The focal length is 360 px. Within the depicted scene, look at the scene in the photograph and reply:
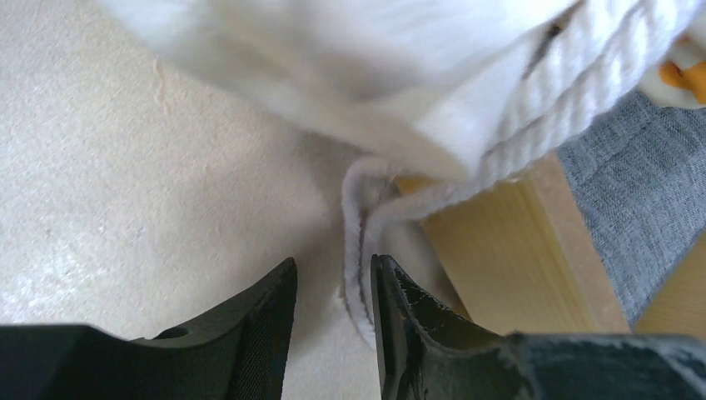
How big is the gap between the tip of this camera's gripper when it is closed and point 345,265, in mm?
14

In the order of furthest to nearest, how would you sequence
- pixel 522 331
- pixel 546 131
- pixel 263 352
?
pixel 522 331, pixel 263 352, pixel 546 131

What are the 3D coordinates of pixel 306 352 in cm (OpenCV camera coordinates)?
(-2.3, 6.5, 15.5)

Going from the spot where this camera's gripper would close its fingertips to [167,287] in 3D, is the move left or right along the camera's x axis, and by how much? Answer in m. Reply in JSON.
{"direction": "left", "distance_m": 0.063}

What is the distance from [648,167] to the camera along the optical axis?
0.127 meters

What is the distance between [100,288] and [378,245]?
10.8 cm

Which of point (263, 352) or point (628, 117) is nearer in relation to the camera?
point (263, 352)

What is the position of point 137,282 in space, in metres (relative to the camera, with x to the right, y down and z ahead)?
(-0.080, 0.029, 0.128)

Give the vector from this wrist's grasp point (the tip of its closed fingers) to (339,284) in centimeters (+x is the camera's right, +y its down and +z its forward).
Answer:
(-0.1, 1.2, 1.2)

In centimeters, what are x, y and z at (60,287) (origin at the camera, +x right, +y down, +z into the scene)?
(-10.0, 2.8, 11.9)

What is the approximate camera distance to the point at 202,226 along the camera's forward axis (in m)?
0.137

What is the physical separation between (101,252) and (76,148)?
3.6 cm

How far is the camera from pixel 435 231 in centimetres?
11.7

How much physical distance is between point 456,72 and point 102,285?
134 mm

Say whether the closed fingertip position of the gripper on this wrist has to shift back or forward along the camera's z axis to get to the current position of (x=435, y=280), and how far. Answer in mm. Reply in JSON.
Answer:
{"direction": "forward", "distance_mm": 34}

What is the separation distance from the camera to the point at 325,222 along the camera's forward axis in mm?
158

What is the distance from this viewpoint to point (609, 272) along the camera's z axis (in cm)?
11.3

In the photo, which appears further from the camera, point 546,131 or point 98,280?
point 98,280

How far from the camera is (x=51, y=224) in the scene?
0.385 ft

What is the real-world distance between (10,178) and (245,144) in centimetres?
7.4

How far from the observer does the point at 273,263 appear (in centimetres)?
14.8

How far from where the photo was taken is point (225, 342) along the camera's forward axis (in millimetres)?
65

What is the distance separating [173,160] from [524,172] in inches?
4.68

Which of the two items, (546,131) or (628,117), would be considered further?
(628,117)

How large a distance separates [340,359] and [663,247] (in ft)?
0.441

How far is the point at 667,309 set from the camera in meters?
0.122

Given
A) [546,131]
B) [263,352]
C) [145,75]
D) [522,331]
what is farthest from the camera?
[145,75]
